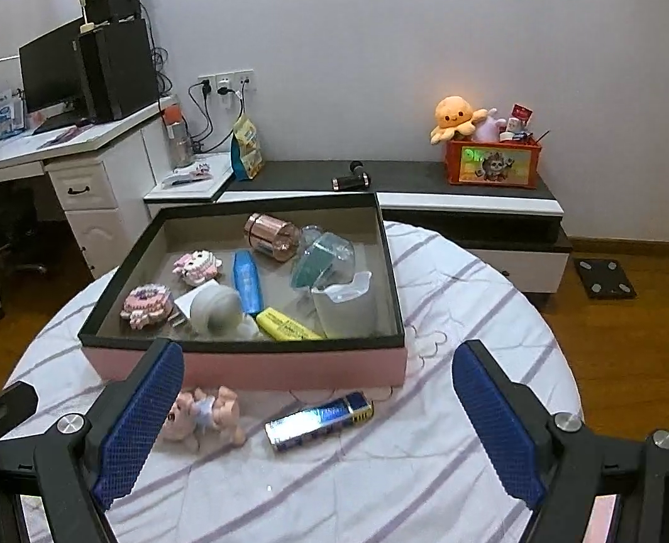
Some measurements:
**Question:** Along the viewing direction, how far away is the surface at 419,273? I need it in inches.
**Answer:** It's 16.3 inches away.

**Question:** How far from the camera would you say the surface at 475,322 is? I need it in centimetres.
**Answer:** Estimated at 35.1 centimetres.

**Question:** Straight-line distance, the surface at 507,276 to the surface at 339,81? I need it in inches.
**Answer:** Just about 36.6 inches.

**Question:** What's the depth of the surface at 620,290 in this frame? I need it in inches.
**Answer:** Depth: 51.7 inches.

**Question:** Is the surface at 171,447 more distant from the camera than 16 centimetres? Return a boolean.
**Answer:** true

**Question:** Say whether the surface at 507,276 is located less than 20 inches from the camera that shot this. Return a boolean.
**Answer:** false

